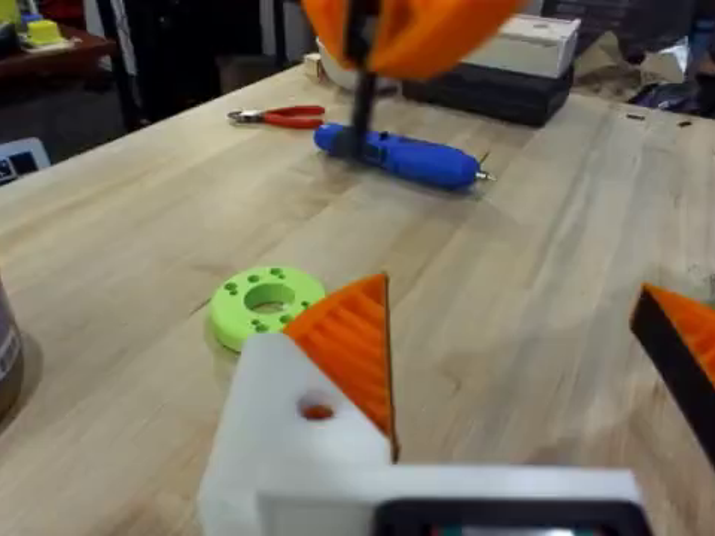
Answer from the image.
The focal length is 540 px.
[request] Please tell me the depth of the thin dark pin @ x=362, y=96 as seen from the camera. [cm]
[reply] The camera is 11.4 centimeters from the thin dark pin @ x=362, y=96.
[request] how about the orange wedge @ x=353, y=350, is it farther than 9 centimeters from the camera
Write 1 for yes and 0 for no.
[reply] 1
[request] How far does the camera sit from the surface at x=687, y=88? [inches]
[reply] Approximately 47.2 inches.
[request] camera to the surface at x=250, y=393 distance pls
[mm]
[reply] About 136 millimeters from the camera.
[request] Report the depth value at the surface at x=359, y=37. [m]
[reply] Looks like 0.115 meters.
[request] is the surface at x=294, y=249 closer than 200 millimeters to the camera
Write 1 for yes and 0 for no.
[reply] 0
